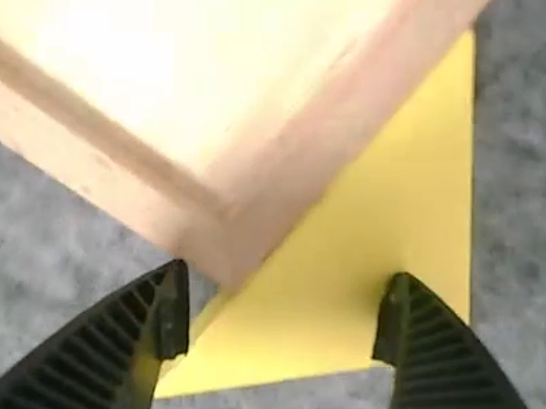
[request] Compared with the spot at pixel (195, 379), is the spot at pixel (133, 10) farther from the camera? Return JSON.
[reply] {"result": false}
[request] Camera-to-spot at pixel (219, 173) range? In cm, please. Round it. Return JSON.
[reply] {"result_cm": 12}
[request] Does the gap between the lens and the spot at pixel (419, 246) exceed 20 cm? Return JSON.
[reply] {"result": false}
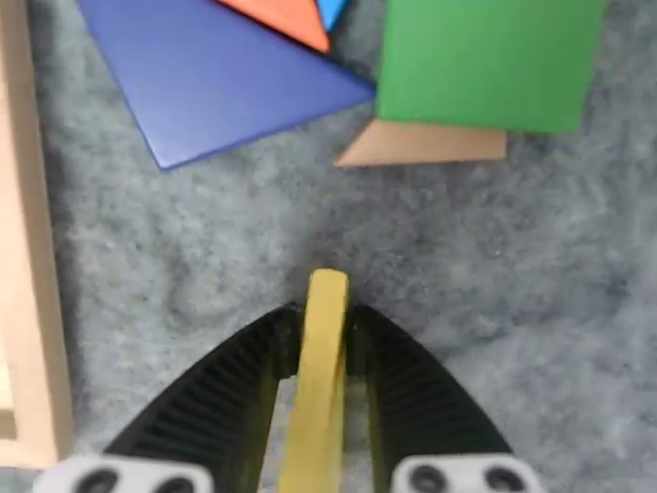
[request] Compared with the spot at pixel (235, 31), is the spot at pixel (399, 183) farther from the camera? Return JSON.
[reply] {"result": true}
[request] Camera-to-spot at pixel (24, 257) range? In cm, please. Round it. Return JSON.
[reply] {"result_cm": 10}
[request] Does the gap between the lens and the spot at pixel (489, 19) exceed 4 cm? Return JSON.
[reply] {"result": true}
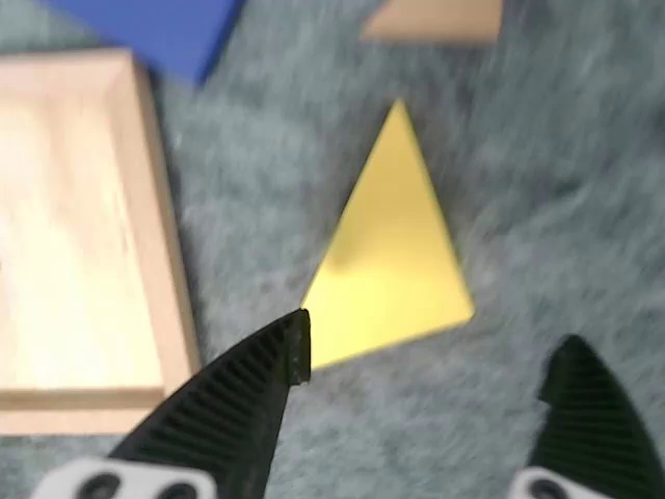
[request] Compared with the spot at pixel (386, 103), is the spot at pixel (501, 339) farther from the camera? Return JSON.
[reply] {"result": true}
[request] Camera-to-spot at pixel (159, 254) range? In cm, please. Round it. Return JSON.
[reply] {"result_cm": 14}
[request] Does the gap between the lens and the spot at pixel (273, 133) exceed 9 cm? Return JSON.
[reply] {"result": true}
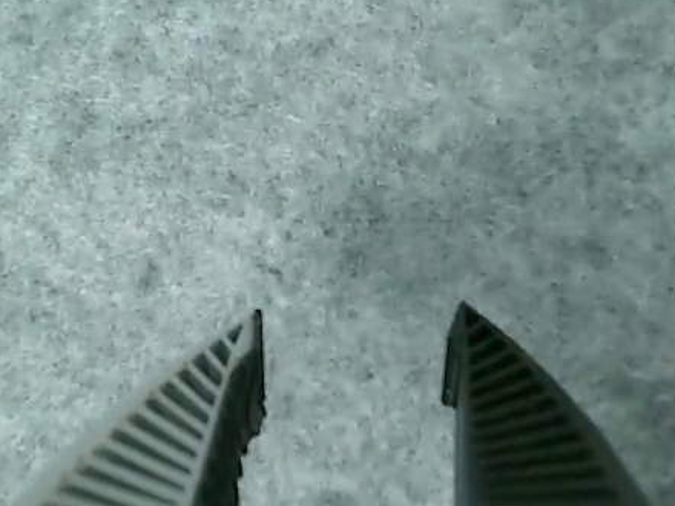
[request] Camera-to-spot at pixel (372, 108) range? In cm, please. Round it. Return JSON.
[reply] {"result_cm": 16}
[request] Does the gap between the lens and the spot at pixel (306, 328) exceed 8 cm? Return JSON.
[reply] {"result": true}
